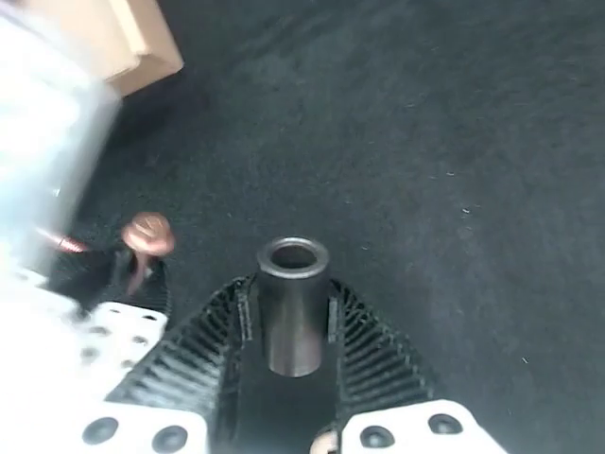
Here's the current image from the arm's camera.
A grasp on the dark grey cylindrical metal sleeve requires a jaw opening of about 2cm.
Taking its longest dimension, the dark grey cylindrical metal sleeve measures about 4cm.
Relative to the camera, the dark grey cylindrical metal sleeve sits at a depth of 11cm.
